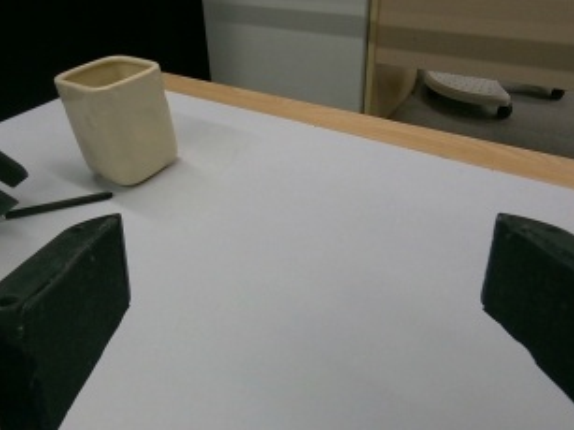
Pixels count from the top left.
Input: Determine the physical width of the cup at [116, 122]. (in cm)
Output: That'd be about 9.6 centimeters.
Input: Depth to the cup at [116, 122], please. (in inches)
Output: Roughly 14.6 inches.
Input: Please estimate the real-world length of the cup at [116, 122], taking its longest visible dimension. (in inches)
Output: close to 5.3 inches
